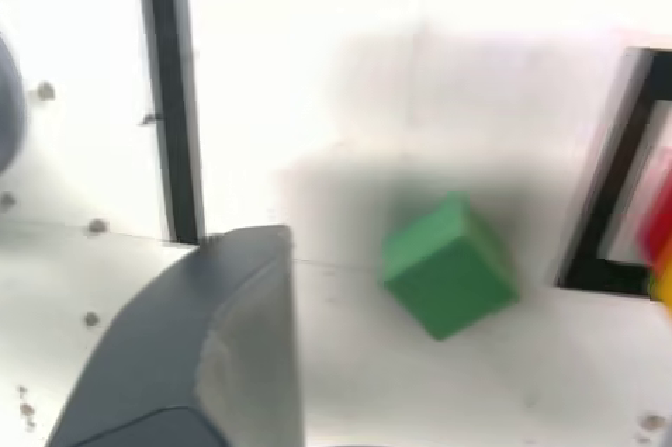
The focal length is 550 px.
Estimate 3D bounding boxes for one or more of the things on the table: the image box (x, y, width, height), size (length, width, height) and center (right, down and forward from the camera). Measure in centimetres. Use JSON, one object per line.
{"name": "green cube", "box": [382, 194, 135, 146], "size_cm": [4.2, 4.0, 4.0], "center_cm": [4.9, 1.6, 24.2]}

